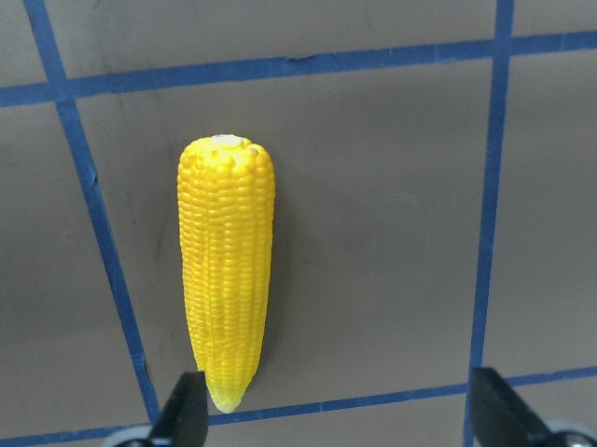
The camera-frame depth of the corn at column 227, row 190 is 0.21 m.
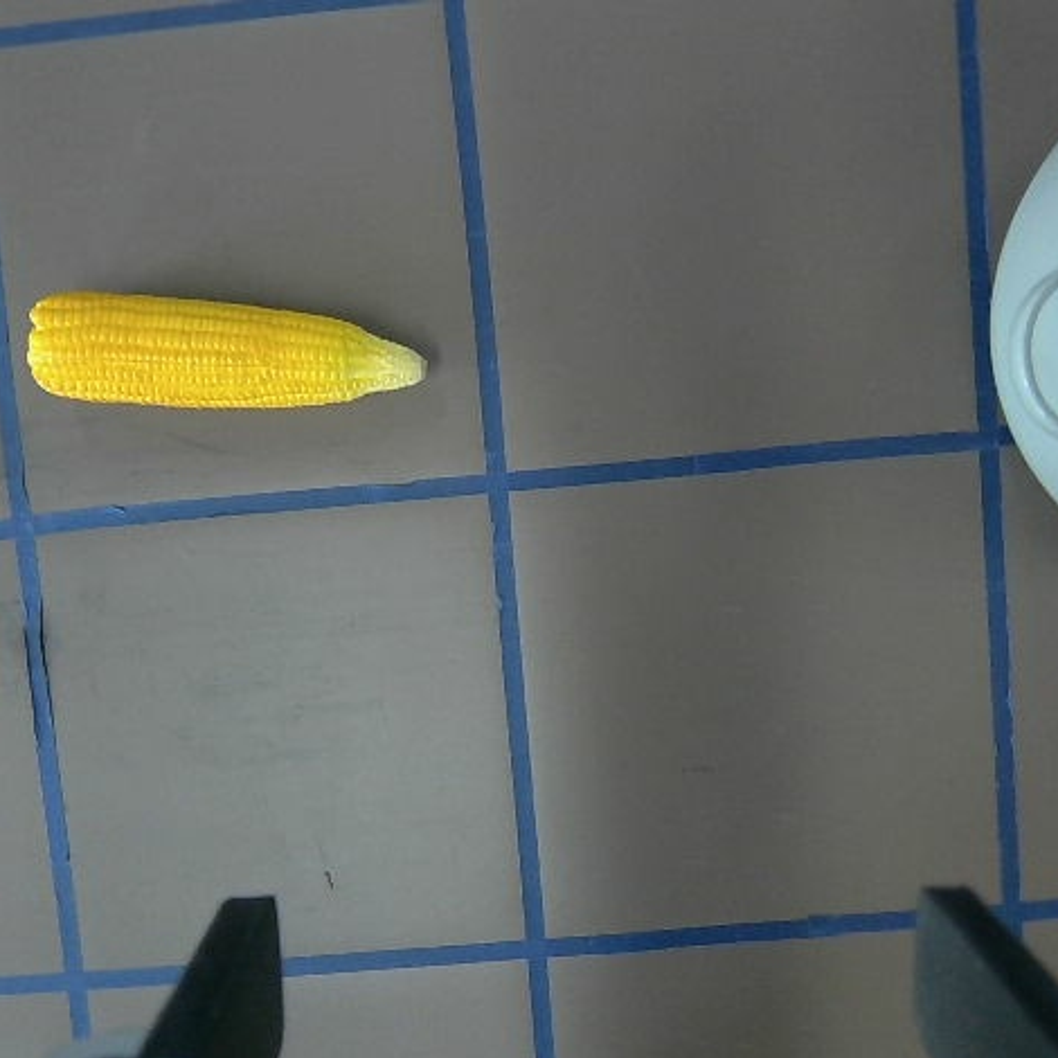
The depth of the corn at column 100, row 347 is 0.47 m.
